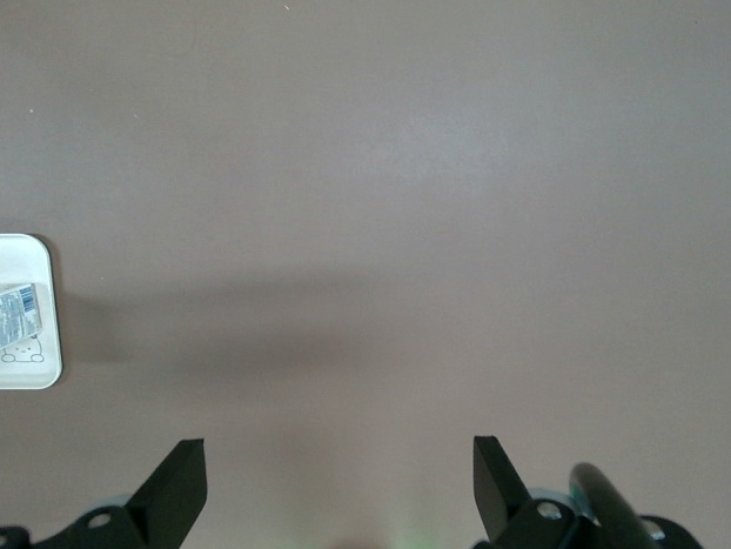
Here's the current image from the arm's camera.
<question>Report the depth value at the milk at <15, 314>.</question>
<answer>It's roughly 59.0 centimeters from the lens.</answer>
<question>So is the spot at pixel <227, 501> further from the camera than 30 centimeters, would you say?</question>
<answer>Yes</answer>
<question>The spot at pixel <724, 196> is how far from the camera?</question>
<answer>Depth: 59.1 centimeters.</answer>
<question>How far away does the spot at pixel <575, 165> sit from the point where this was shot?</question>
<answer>59.0 centimeters, roughly.</answer>
